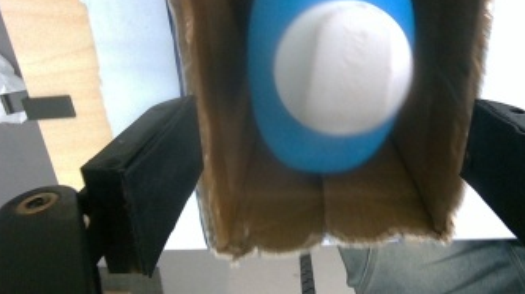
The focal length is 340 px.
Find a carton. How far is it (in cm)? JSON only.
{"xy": [274, 207], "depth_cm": 15.1}
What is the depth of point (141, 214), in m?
0.069
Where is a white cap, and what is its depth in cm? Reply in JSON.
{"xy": [343, 57], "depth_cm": 9.7}
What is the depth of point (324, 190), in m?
0.152
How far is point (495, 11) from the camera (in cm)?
26.1
